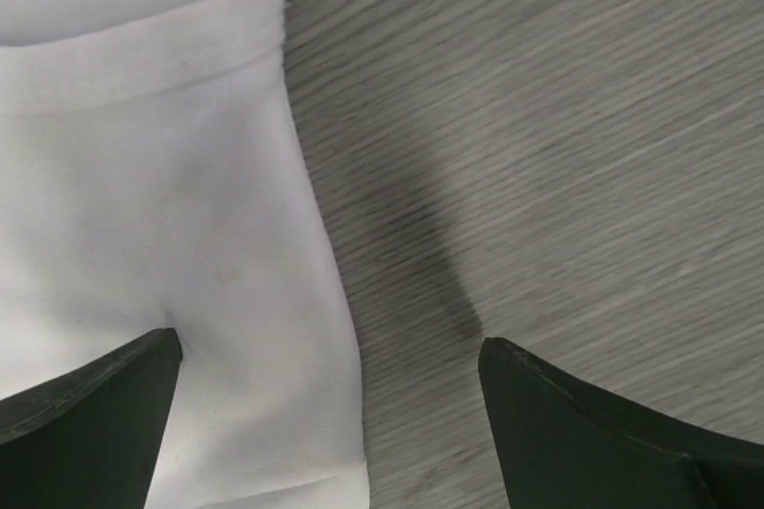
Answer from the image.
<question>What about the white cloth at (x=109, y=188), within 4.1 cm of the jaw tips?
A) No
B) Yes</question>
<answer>A) No</answer>
